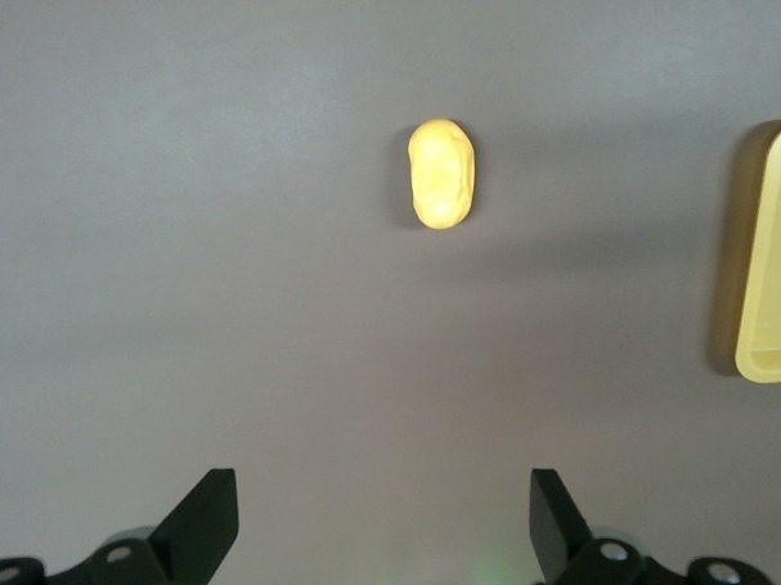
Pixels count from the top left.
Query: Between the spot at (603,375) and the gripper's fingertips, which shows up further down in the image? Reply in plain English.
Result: In the image, the gripper's fingertips appear further down.
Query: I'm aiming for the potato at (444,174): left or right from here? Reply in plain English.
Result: Right, no doubt.
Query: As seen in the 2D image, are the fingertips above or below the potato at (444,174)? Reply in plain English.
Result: In the 2D image, the fingertips are below the potato at (444,174).
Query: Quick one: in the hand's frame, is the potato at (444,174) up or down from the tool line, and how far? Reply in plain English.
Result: 0.156 meters up relative to the gripper axis.
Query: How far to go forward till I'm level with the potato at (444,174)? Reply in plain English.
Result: The potato at (444,174) is 0.266 meters ahead.
